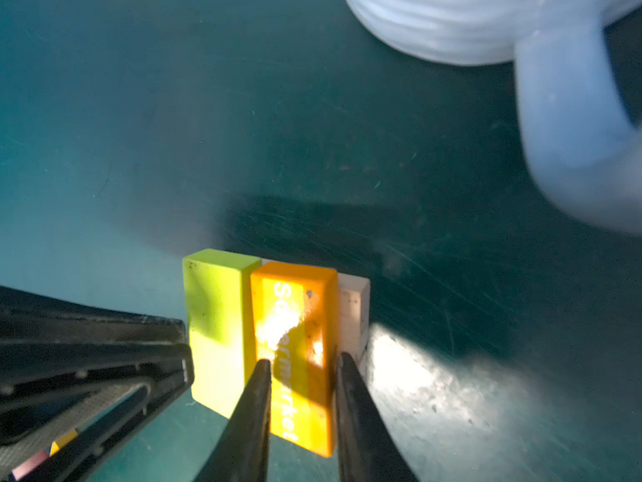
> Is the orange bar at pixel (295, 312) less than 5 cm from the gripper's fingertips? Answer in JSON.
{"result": true}
